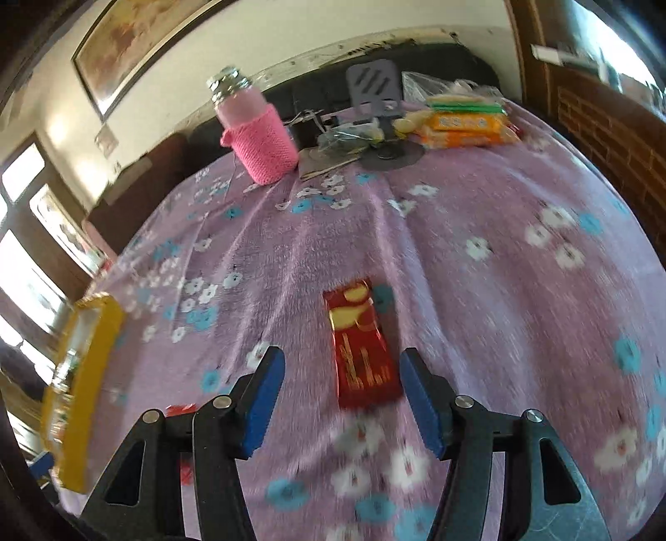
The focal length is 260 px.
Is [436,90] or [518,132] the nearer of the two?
[518,132]

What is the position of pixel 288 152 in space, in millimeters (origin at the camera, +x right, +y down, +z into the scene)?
(-71, -187, 318)

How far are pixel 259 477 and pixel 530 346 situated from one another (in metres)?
0.17

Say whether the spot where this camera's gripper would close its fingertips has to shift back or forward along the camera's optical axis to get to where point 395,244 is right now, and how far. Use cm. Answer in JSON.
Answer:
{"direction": "forward", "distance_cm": 5.4}

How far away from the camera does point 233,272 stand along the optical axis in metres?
0.24

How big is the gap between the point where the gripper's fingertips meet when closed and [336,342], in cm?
1.7

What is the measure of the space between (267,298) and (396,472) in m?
0.16

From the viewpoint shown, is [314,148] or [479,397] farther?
[314,148]

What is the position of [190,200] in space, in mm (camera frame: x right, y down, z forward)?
(-323, -185, 466)

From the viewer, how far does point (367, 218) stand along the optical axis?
0.21 m

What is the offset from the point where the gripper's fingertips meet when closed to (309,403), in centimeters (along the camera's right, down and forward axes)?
(-1.9, 3.2, 1.0)

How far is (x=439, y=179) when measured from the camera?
0.21m

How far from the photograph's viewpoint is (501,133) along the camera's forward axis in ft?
0.68

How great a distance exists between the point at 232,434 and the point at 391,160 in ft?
0.97

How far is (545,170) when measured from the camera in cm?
16.6

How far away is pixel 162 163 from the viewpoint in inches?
49.16

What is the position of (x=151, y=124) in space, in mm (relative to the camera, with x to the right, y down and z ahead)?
(-1496, -1284, 1309)

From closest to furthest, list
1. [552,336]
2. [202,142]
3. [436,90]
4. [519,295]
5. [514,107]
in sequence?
[552,336] → [519,295] → [514,107] → [436,90] → [202,142]

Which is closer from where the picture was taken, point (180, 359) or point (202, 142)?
point (180, 359)

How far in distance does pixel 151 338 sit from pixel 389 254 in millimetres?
267

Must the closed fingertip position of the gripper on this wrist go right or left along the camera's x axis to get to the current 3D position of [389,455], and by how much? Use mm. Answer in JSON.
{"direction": "right", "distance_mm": 24}

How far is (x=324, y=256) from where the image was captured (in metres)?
0.20

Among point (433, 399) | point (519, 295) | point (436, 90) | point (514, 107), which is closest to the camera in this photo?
point (433, 399)

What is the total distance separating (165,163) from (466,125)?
178.6 centimetres

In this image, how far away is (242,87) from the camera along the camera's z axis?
0.770 ft

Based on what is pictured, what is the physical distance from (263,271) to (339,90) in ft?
4.11

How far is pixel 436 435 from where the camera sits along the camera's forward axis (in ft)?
0.21
